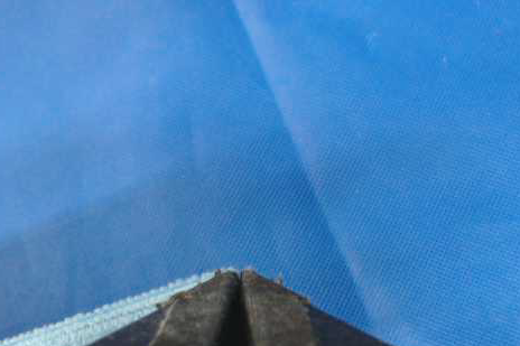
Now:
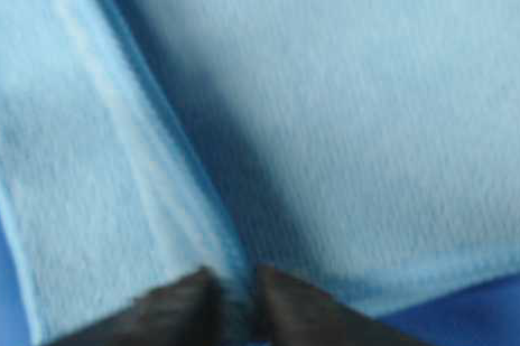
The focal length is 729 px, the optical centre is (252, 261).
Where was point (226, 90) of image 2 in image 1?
out of view
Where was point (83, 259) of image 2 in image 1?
out of view
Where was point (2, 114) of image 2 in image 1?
out of view
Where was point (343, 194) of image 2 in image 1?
out of view
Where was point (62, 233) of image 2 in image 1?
out of view
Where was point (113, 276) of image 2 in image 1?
out of view
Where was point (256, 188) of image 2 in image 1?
out of view
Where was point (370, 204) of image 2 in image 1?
out of view
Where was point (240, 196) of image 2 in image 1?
out of view
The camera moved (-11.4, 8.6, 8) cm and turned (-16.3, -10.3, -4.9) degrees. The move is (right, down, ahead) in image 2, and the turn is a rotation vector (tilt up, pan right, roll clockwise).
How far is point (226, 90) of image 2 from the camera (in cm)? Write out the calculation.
Match in image 1: out of view, so can't triangulate
Depth by eye ~ 17.9 cm
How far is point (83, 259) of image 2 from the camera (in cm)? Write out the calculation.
Match in image 1: out of view, so can't triangulate
Depth by eye ~ 18.1 cm
